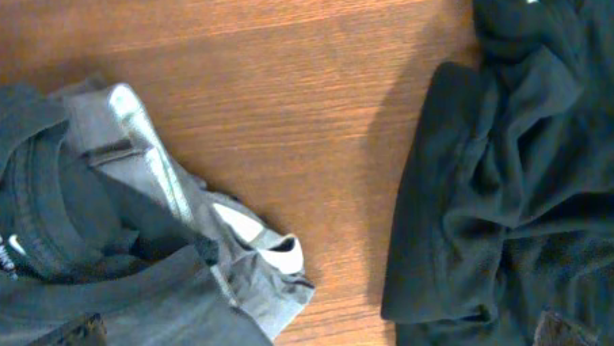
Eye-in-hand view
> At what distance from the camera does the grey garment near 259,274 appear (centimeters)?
Somewhere near 34.3 cm.
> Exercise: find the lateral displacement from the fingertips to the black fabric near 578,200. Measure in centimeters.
From here, 20.7 cm right.
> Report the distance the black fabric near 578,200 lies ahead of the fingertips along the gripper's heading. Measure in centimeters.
I'd say 24.5 cm.
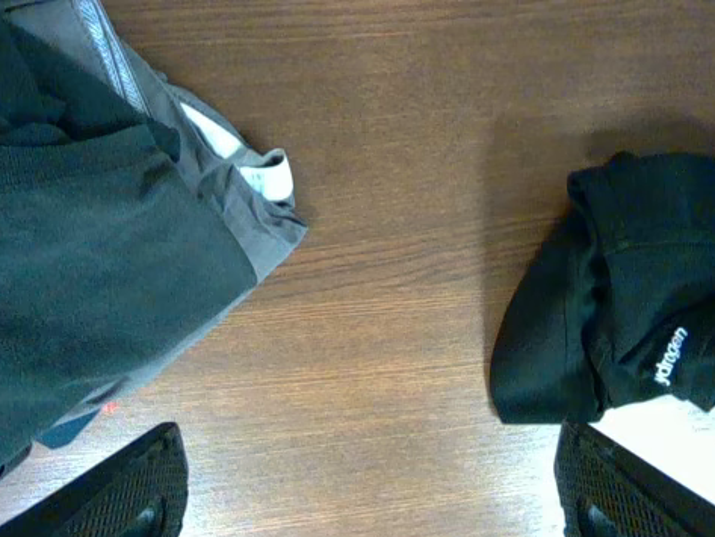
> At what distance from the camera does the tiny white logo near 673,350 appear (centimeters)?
Somewhere near 30.4 cm.
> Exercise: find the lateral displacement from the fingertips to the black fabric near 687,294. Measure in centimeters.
From here, 18.9 cm right.
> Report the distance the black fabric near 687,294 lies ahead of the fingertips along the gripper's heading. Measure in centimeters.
I'd say 18.9 cm.
